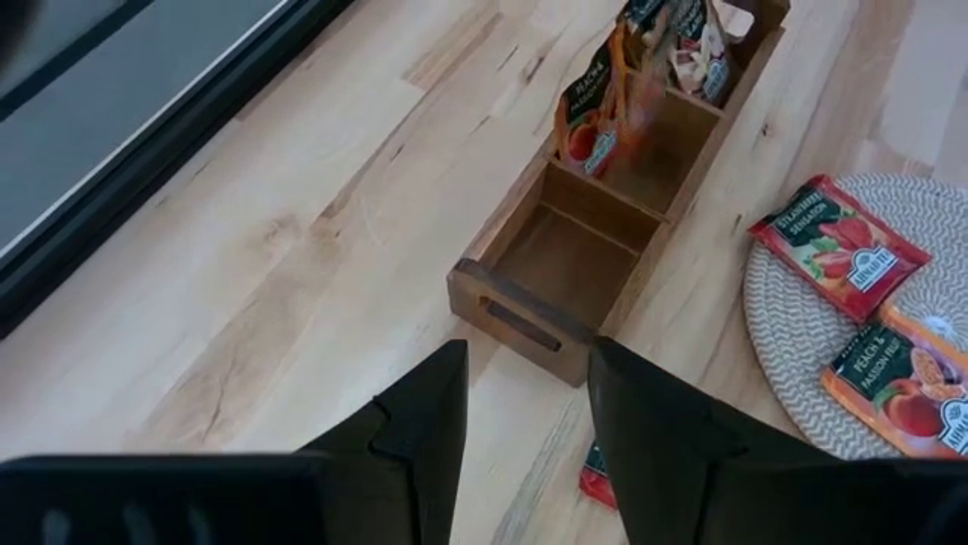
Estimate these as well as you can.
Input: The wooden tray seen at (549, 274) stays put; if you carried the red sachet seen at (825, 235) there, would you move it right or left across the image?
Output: left
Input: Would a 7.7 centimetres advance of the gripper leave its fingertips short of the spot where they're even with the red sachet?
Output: yes
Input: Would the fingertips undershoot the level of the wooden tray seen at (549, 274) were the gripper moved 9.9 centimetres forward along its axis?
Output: yes
